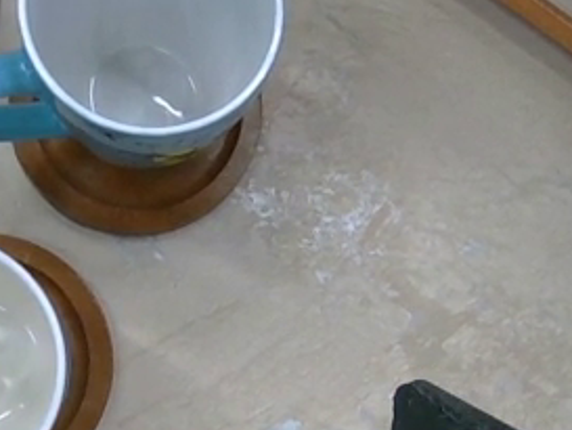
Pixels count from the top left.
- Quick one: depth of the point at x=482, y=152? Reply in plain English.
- The image puts the point at x=482, y=152 at a depth of 39.7 centimeters.
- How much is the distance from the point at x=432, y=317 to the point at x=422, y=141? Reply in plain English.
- The 3D distance between the point at x=432, y=317 and the point at x=422, y=141 comes to 8.0 centimeters.
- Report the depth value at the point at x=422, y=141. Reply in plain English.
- The image puts the point at x=422, y=141 at a depth of 39.2 centimeters.
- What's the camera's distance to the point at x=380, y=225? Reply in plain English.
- Measured from the camera, the point at x=380, y=225 is 38.1 centimeters away.
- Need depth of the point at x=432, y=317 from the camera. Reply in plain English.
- The distance from the camera to the point at x=432, y=317 is 37.9 centimeters.
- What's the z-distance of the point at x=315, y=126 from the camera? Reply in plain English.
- The z-distance from the camera to the point at x=315, y=126 is 38.3 centimeters.
